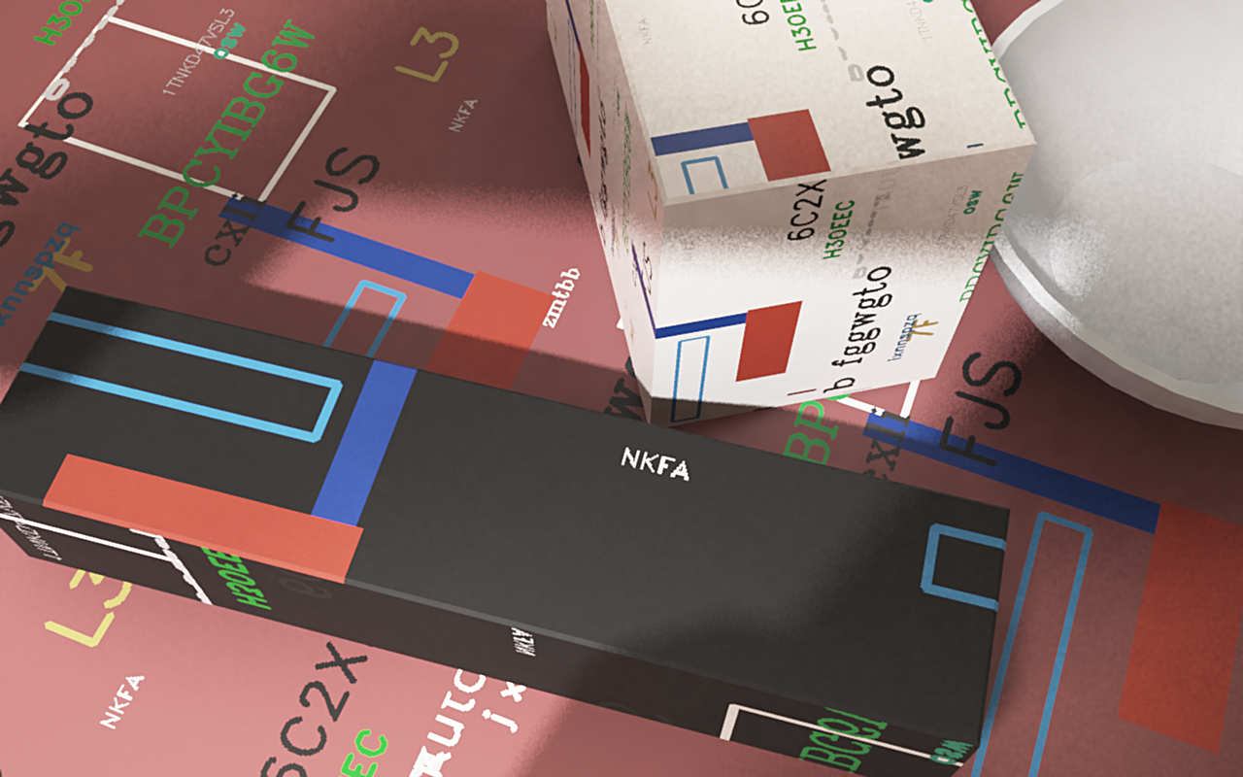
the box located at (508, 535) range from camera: 0.24 meters
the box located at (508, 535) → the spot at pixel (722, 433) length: 0.07 meters
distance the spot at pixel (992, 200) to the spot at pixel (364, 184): 0.15 meters
